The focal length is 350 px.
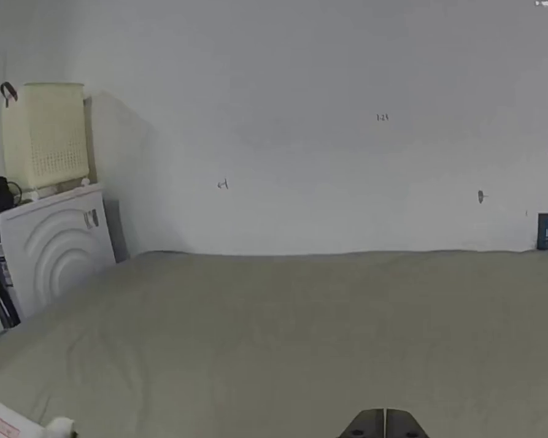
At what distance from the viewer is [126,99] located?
1.54 m

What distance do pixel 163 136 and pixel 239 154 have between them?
0.39m

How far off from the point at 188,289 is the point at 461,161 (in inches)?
38.68

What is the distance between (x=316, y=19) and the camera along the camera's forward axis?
116.1 centimetres

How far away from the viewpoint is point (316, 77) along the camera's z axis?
1.20 meters

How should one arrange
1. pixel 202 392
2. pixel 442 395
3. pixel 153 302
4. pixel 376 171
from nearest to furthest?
pixel 442 395
pixel 202 392
pixel 153 302
pixel 376 171

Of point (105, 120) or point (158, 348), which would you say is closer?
point (158, 348)

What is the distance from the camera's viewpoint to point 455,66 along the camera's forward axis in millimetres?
1006

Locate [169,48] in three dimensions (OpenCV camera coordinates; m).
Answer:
(-0.498, -0.732, 1.412)

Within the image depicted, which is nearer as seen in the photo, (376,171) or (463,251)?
(463,251)

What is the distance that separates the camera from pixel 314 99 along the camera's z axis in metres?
1.22

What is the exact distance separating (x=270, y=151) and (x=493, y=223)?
33.92 inches

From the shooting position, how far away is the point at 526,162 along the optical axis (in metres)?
0.96

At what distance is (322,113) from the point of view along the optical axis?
1215 millimetres

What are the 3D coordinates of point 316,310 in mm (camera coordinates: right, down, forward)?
(94, 208, 778)

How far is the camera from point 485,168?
3.372 feet

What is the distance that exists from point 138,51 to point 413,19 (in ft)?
3.87

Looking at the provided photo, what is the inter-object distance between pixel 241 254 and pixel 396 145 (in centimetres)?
74.8

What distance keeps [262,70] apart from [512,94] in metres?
0.90

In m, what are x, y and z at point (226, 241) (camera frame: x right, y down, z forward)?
(-0.199, 0.089, 1.467)

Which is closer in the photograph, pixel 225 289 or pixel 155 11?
pixel 225 289

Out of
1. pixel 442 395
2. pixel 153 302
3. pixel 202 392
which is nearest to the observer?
pixel 442 395

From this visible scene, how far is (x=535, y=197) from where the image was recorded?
0.97 metres
